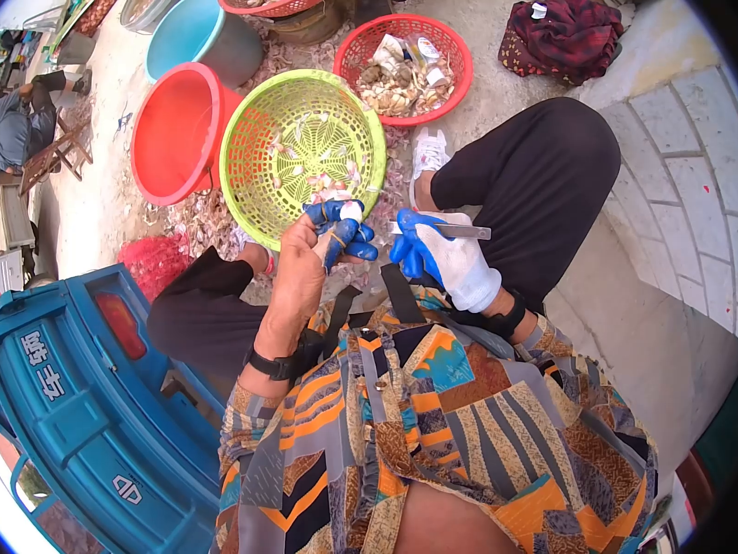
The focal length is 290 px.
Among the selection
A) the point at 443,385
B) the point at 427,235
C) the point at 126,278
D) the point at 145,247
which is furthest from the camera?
the point at 145,247

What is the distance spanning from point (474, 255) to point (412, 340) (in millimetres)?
109

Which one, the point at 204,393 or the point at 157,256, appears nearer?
the point at 204,393

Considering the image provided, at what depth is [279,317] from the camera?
11.95 inches

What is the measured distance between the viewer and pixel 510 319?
28.6 cm

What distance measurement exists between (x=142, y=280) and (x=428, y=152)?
1.108m

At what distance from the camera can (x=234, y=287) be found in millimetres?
604

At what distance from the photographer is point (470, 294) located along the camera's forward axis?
281 millimetres

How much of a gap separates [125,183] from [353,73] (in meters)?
1.196

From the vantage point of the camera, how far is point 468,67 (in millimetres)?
520

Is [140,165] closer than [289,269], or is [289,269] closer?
[289,269]

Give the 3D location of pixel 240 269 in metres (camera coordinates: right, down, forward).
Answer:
(-0.322, -0.019, 0.666)

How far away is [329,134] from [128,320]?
69.8 centimetres

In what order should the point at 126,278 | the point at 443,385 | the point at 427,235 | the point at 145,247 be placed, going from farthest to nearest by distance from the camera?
the point at 145,247 → the point at 126,278 → the point at 427,235 → the point at 443,385

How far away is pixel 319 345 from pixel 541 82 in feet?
3.099

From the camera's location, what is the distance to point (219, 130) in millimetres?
494

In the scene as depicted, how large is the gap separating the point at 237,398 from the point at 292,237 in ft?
0.743

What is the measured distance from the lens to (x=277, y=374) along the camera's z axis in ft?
1.087

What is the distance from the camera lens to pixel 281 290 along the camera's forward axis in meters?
0.300

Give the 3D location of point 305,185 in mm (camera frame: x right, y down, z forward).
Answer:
(-134, -194, 574)

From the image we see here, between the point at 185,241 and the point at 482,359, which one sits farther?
the point at 185,241

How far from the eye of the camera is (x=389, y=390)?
0.247 m

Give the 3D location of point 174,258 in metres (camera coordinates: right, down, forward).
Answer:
(-0.767, -0.072, 0.936)
